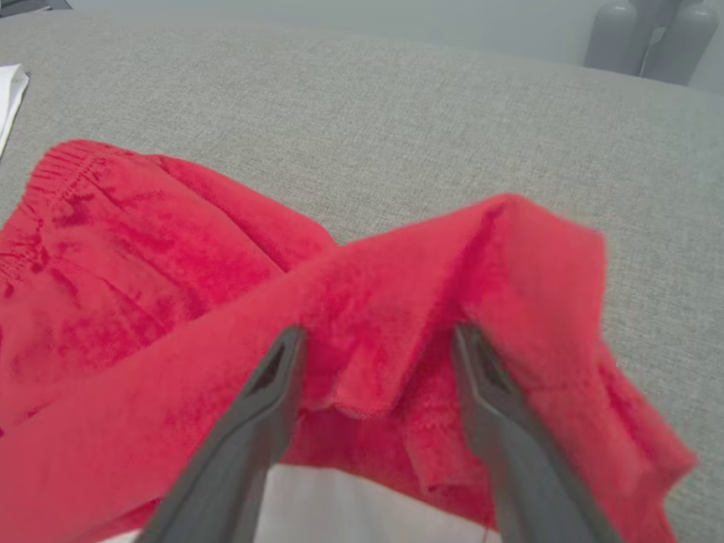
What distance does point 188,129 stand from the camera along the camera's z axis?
243mm

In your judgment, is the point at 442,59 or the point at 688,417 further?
the point at 442,59

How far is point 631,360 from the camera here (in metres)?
0.147

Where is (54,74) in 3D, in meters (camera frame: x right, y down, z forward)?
(-0.229, -0.146, 0.304)

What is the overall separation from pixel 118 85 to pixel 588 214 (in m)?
0.301

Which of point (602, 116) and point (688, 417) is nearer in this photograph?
point (688, 417)

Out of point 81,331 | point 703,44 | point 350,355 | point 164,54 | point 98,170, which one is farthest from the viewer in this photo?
point 703,44

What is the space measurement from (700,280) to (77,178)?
0.235m

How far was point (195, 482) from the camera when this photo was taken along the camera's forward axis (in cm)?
6.4

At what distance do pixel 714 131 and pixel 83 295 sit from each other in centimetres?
27.8

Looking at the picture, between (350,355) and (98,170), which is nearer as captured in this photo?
(350,355)

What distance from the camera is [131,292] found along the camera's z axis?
0.132 metres

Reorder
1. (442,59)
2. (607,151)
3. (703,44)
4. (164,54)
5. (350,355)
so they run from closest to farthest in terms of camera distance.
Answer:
1. (350,355)
2. (607,151)
3. (442,59)
4. (164,54)
5. (703,44)

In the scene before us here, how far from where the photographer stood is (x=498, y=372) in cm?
8.6

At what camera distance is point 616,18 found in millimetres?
401

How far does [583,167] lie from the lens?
19.2 cm

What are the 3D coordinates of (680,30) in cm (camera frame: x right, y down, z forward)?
(31.8, -24.2, 39.4)

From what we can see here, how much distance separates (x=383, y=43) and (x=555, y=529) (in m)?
0.277

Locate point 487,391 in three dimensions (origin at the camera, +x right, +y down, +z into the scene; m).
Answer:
(0.025, 0.024, 0.082)

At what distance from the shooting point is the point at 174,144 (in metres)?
0.239

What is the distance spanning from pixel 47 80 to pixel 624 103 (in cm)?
38.4

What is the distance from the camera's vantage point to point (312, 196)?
0.204m

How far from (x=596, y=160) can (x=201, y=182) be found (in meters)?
0.179
